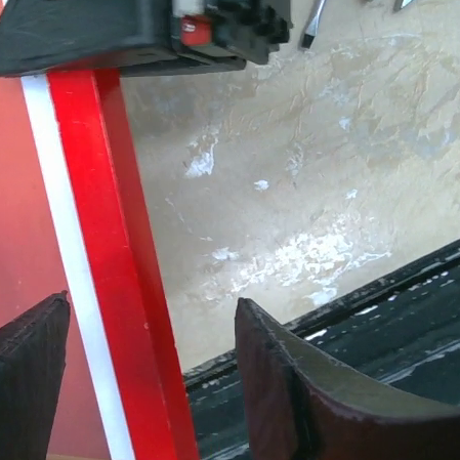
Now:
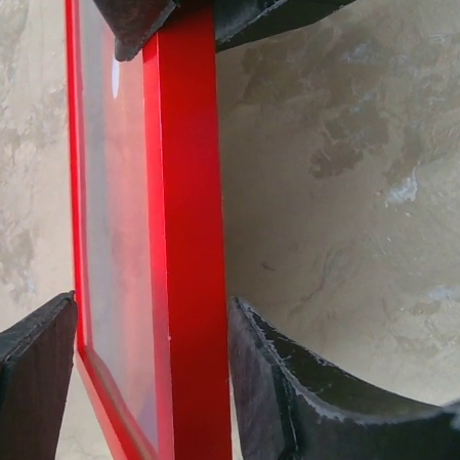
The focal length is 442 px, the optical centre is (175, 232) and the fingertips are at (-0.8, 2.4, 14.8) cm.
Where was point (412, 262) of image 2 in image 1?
[204, 229]
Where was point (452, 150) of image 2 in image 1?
[242, 134]
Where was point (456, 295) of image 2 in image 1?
[235, 256]
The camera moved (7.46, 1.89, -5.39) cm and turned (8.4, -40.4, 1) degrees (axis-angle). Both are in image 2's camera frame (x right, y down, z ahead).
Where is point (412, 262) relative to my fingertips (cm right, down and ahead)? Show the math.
In image 1: (204, 229)
Lens distortion: small
Corrected for the turn = (204, 229) rotated by (-8.4, 40.4, -1) degrees = (609, 305)
Shift in x = 609 − 412 = 197 px
Pixels from centre = 609 − 175 = 434 px
Depth = (focal length × move right − pixels from centre × move ahead) / shift = (442 × 7.46 − 434 × (-5.39)) / 197 = (3297.32 − (-2339.26)) / 197 = 5636.58 / 197 = 28.6 cm
Right of the camera ≈ 15.5 cm
Down from the camera ≈ 2.0 cm
From the fingertips = (right, down, depth) − fingertips = (15.5, 2.0, 28.6) − (-0.8, 2.4, 14.8) = (16.3, -0.4, 13.8) cm
Is that point where the fingertips would close? no
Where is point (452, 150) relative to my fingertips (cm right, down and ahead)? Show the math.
In image 1: (242, 134)
Lens distortion: small
Corrected for the turn = (242, 134) rotated by (-8.4, 40.4, -1) degrees = (672, 167)
Shift in x = 672 − 452 = 220 px
Pixels from centre = 672 − 175 = 497 px
Depth = (focal length × move right − pixels from centre × move ahead) / shift = (442 × 7.46 − 497 × (-5.39)) / 220 = (3297.32 − (-2678.83)) / 220 = 5976.15 / 220 = 27.2 cm
Right of the camera ≈ 17.2 cm
Down from the camera ≈ -5.1 cm
From the fingertips = (right, down, depth) − fingertips = (17.2, -5.1, 27.2) − (-0.8, 2.4, 14.8) = (18.0, -7.5, 12.4) cm
Is that point where the fingertips would close? no
